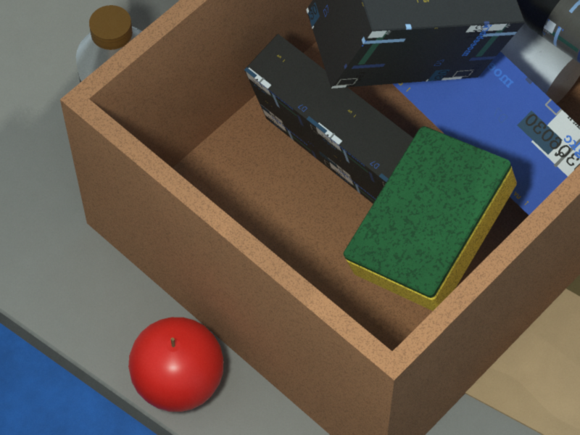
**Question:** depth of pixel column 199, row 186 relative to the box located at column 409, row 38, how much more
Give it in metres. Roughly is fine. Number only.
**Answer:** 0.2

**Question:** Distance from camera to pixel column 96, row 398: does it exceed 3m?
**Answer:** no

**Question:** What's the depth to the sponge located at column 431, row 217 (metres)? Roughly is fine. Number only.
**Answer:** 1.1

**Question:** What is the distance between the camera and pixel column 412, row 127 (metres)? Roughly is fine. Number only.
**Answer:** 1.3

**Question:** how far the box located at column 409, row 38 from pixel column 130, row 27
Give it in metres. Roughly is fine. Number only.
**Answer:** 0.2

